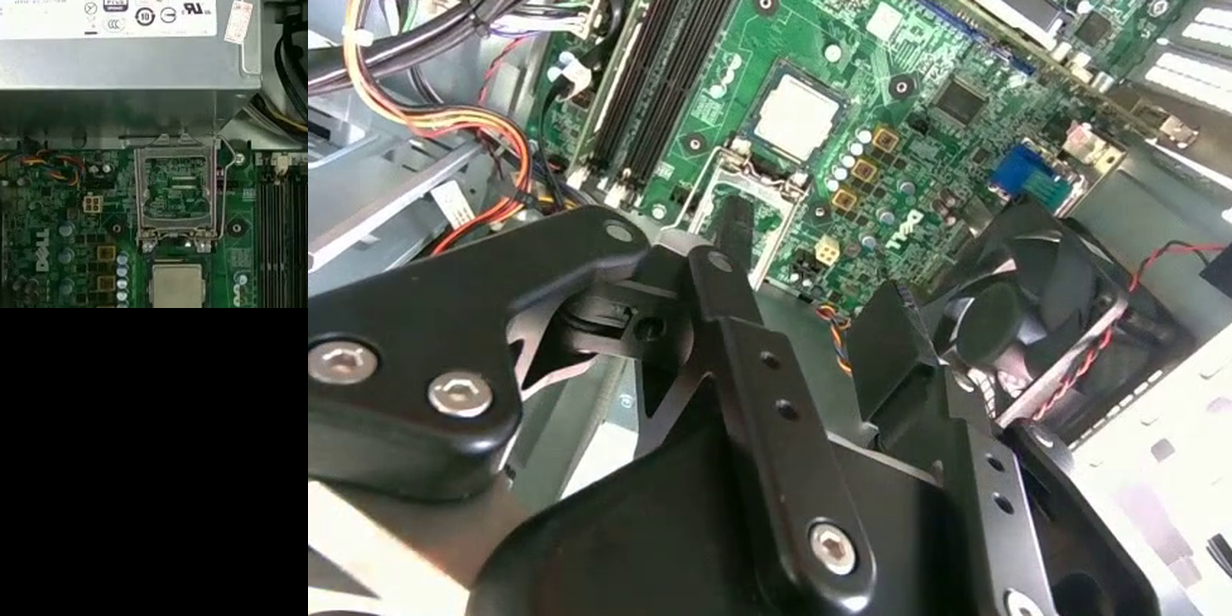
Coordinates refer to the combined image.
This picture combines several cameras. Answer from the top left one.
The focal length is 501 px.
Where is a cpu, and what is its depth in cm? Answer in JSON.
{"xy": [177, 293], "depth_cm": 30.6}
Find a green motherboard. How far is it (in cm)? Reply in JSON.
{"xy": [66, 304], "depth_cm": 31.1}
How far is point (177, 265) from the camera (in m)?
0.306
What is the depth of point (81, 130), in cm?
29.5
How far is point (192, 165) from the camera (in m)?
0.317
